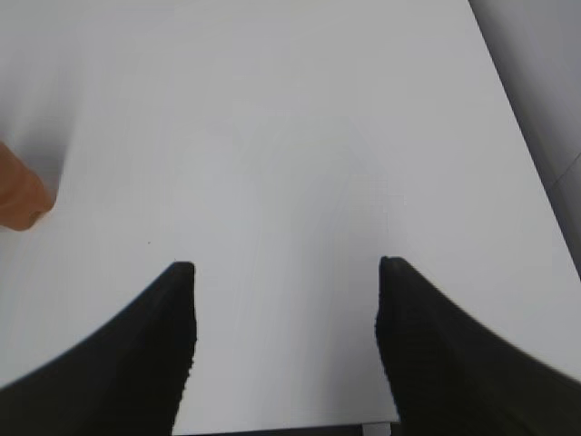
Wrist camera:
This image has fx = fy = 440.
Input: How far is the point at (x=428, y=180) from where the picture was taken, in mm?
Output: 460
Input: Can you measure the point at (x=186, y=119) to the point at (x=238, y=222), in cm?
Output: 15.0
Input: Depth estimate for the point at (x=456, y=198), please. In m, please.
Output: 0.448
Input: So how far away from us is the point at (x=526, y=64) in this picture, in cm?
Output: 51.9
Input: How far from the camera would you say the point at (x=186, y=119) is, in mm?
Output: 512
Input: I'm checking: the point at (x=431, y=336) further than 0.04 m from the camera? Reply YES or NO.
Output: YES.
